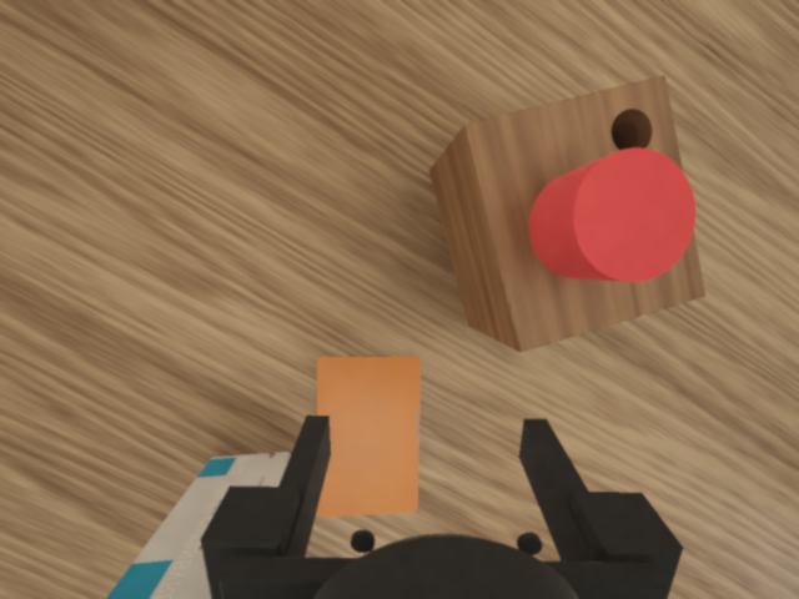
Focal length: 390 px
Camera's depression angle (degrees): 82
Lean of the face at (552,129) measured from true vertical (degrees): 90
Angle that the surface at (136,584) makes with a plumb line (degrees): 0
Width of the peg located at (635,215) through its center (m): 0.038
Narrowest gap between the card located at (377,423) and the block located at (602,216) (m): 0.031
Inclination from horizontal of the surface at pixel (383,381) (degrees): 0
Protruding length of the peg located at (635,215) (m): 0.029
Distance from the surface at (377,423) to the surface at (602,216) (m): 0.147
